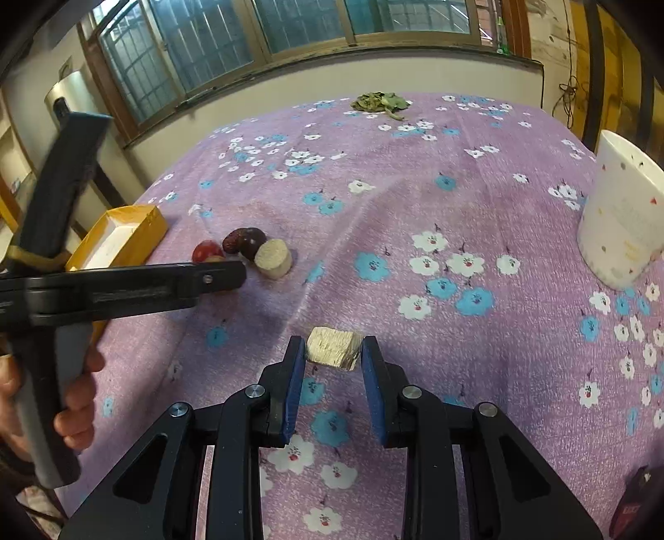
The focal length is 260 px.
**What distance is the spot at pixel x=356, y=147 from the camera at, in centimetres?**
about 30.6 cm

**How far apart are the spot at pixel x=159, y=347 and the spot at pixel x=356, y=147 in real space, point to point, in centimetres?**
about 32.1 cm

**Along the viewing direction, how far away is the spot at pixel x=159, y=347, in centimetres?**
about 18.0 cm

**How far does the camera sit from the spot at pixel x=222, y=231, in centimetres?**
about 25.3 cm

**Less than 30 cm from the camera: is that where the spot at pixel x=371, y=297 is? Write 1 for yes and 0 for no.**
1

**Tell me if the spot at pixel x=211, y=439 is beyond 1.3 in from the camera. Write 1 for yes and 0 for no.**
1

